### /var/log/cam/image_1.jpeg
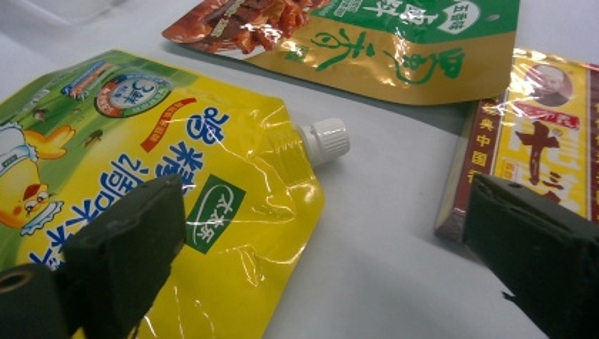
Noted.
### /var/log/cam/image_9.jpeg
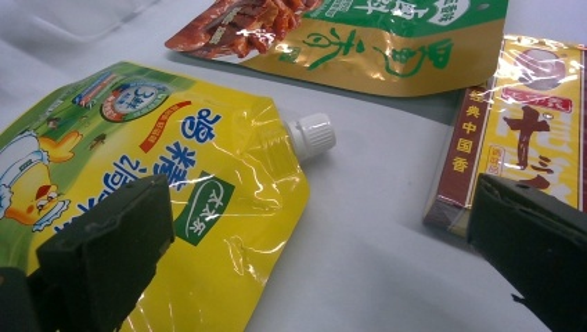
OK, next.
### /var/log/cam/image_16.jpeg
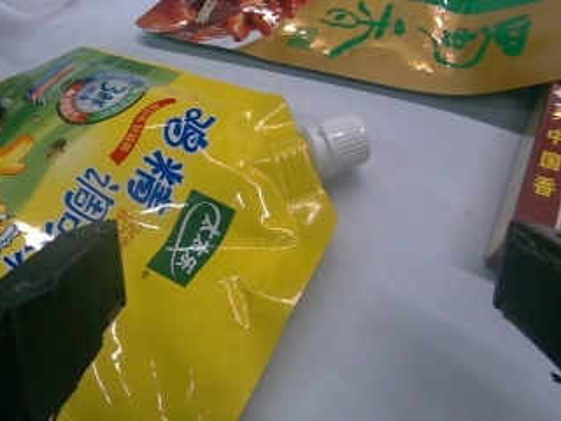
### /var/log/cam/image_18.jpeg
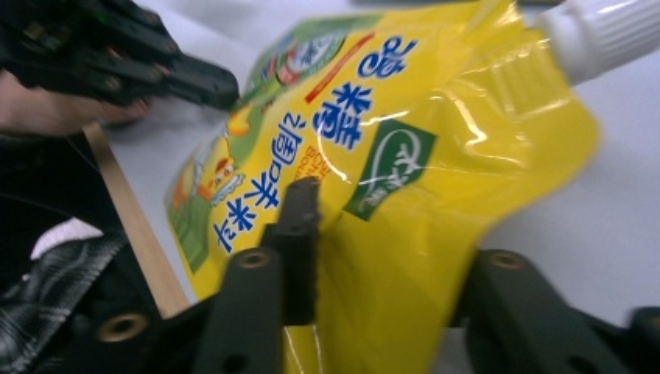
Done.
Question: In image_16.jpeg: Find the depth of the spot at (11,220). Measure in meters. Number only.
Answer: 0.142

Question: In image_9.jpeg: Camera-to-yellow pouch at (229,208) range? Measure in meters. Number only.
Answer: 0.139

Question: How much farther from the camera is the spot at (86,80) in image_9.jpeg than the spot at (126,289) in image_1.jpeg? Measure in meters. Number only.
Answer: 0.143

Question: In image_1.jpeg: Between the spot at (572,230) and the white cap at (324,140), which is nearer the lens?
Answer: spot at (572,230)

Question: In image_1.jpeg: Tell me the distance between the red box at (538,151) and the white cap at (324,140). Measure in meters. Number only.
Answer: 0.096

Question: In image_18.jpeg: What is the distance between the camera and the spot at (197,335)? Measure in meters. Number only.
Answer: 0.066

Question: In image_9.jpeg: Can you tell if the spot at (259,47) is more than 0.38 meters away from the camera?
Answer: no

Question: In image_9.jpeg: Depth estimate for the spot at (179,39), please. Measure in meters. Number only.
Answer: 0.239

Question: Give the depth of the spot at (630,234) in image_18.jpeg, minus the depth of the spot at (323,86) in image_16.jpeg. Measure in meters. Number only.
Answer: -0.089

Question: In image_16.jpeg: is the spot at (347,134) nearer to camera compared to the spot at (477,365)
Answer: no

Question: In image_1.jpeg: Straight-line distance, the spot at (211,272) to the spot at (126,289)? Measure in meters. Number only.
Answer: 0.065

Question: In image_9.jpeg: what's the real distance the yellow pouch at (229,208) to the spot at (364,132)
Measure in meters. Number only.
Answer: 0.088

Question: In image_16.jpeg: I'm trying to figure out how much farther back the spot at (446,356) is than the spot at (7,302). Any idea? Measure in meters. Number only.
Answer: 0.066

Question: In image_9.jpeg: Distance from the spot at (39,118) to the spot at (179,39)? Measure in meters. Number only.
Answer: 0.111

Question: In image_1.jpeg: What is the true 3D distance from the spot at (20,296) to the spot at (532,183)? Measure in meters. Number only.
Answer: 0.164

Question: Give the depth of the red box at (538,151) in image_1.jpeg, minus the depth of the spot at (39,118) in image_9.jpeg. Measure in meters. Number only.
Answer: -0.046

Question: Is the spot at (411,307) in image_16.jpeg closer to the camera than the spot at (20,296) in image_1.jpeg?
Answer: no

